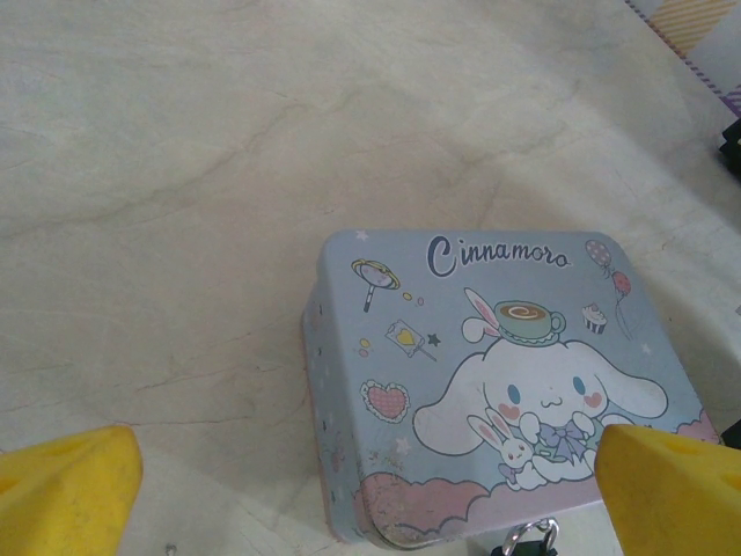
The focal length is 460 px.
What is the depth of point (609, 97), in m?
0.506
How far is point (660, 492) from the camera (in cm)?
7.5
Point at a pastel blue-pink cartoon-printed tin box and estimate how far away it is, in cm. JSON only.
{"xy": [475, 358], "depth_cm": 19.2}
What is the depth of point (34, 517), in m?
0.065
